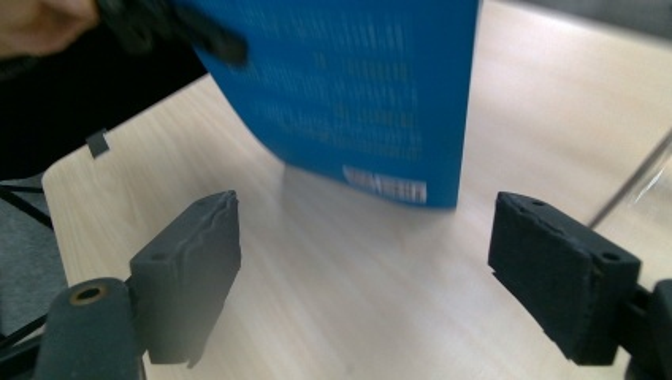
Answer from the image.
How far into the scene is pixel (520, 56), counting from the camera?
387 mm.

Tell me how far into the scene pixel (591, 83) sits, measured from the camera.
344 mm.

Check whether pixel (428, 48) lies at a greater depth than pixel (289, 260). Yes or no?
No.

